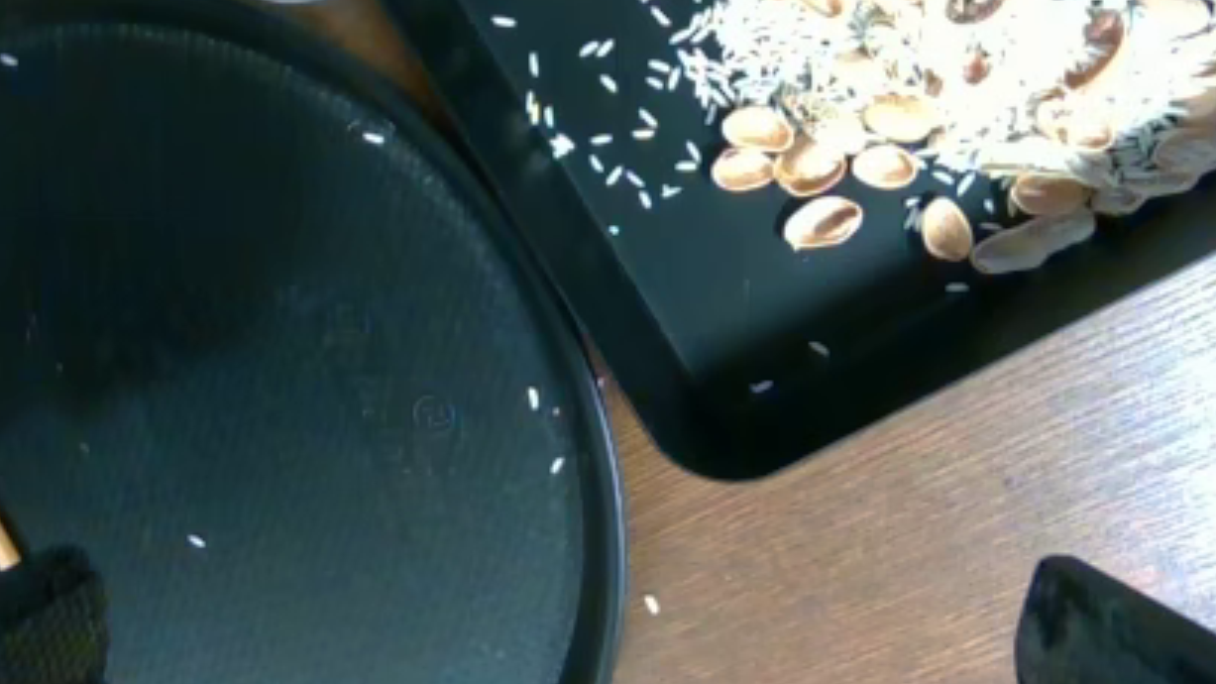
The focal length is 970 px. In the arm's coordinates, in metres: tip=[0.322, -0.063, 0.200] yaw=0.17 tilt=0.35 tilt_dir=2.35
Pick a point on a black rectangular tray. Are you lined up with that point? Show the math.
Black rectangular tray: at (715, 310)
Spot straight below the gripper: (700, 272)
Error right in the picture ~ 0.005 m
Error up in the picture ~ -0.012 m
Picture right, in the arm's axes = (cos(yaw), sin(yaw)) = (cos(0.17), sin(0.17)) = (0.986, 0.169)
Picture up, in the arm's axes = (-sin(yaw), cos(yaw)) = (-0.169, 0.986)
Move = error right * picture right + error up * picture up = 0.005 * (0.986, 0.169) + (-0.012) * (-0.169, 0.986) = (0.007, -0.011) m
New position = tip + move = (0.322, -0.063) + (0.007, -0.011) = (0.329, -0.074) m
Distance to move = sqrt(0.007**2 + (-0.011)**2) = 0.013 m
Lined up (within 0.02 m)? 0.013 < 0.02, so yes
